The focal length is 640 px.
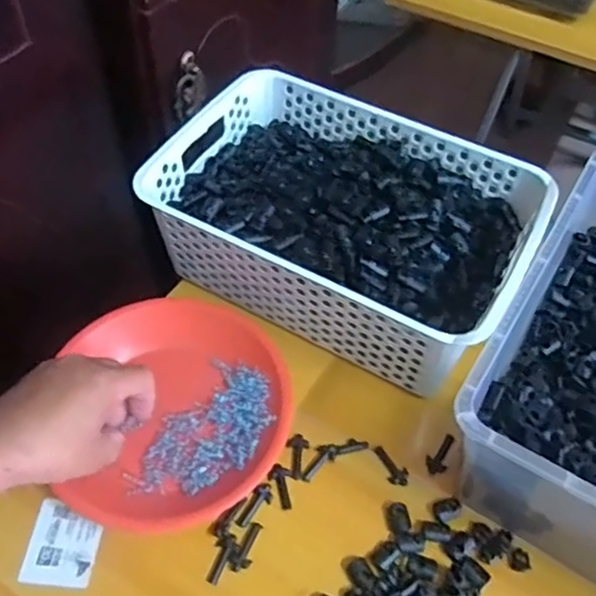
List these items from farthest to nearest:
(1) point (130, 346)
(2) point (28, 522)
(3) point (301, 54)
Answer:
(3) point (301, 54) > (1) point (130, 346) > (2) point (28, 522)

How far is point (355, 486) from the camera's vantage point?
48.9 centimetres

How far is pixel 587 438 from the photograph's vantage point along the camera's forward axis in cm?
46.2

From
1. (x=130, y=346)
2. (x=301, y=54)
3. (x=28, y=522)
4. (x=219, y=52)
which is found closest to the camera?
(x=28, y=522)

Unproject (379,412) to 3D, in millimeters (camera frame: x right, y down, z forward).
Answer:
(67, 94, 526)

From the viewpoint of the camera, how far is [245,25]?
69.7cm

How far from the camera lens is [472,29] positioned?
3.320ft

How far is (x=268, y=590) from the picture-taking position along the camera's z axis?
442mm

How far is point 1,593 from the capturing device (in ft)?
1.416

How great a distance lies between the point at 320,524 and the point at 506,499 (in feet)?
0.463

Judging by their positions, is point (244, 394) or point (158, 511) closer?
point (158, 511)

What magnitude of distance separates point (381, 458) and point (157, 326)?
215 mm

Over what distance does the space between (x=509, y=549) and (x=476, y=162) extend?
0.323 m

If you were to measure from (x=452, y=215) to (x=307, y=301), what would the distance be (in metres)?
0.155

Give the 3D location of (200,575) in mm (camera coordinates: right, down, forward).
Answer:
(-68, 194, 445)

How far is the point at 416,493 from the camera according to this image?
48.5 cm

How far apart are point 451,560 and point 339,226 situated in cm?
27.5

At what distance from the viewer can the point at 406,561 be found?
454 millimetres

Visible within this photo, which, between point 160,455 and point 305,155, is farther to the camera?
point 305,155

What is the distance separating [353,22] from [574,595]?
1577 mm

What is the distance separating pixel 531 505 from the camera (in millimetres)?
469

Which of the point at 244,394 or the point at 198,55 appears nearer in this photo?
the point at 244,394

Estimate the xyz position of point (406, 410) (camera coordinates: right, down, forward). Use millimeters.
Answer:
(90, 93, 526)
